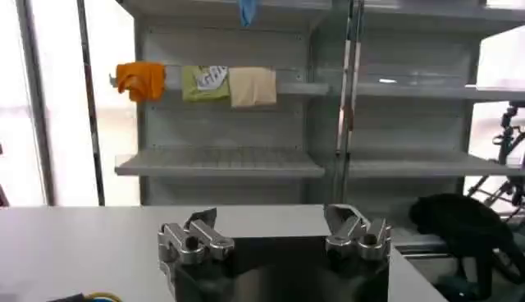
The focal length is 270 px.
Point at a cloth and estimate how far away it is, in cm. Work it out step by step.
Location: (141, 75)
Opposite edges: (116, 81), (164, 81)
Size in the image = 164 − 116 = 48 px
Real size ≈ 18.5 cm
Distance = focal length × real size ÷ size in the image = 270 × 18.5 ÷ 48 = 104.1 cm
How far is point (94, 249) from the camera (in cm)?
45.8
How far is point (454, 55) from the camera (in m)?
1.564
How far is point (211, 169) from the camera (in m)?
1.165
